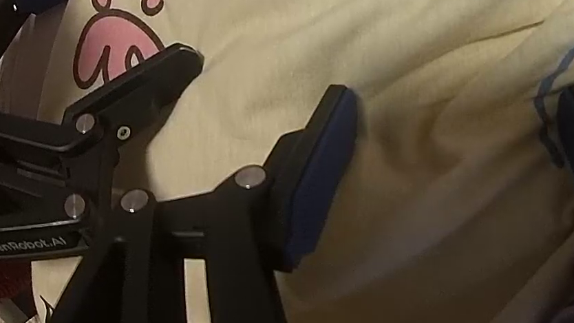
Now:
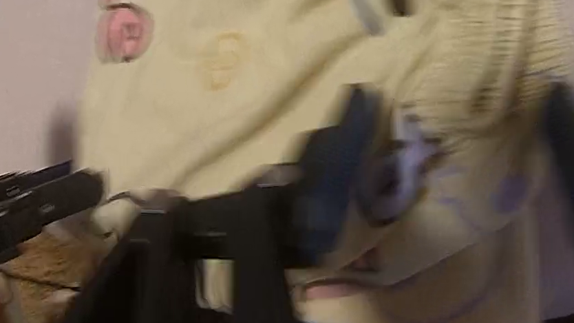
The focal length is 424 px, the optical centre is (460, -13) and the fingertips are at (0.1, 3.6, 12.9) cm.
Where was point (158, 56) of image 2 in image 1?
[185, 121]
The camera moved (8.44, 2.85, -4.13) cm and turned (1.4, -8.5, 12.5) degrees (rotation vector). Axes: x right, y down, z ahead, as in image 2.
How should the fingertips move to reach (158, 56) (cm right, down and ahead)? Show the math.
Match in image 1: (185, 121)
Lens distortion: too large to triangulate
Depth by eye ≈ 15.4 cm
Right of the camera ≈ -13.6 cm
Down from the camera ≈ 3.1 cm
From the fingertips = (right, down, depth) - fingertips = (-13.6, 3.1, 15.4) - (0.1, 3.6, 12.9) = (-13.7, -0.5, 2.5) cm
Between the fingers? no
